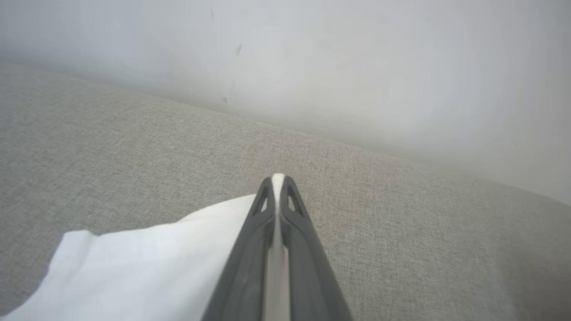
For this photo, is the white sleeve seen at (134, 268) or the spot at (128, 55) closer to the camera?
the white sleeve seen at (134, 268)

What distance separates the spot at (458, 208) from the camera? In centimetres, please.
roughly 15.2cm

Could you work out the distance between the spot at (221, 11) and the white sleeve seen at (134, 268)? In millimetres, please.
roughly 295mm

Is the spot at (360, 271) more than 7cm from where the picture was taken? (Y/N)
Y

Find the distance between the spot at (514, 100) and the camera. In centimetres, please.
roughly 26.4cm

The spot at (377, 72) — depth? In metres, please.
roughly 0.283m

